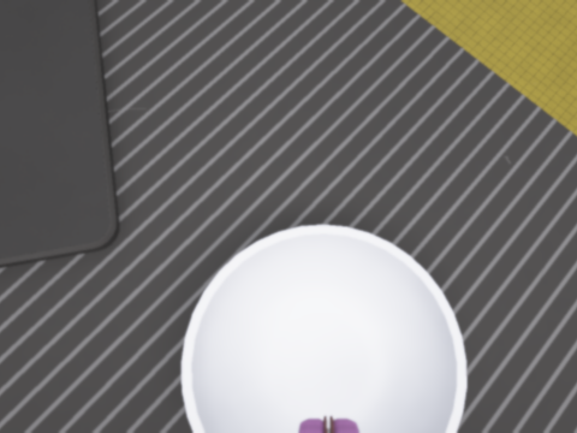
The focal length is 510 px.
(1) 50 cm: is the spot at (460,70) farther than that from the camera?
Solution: no
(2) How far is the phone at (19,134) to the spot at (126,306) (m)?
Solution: Best guess: 0.083 m.
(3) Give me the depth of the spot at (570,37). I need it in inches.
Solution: That's 44.1 in.
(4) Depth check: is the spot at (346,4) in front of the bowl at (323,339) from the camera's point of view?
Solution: no
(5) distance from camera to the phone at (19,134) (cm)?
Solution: About 20.9 cm.
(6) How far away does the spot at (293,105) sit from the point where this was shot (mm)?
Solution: Depth: 226 mm.
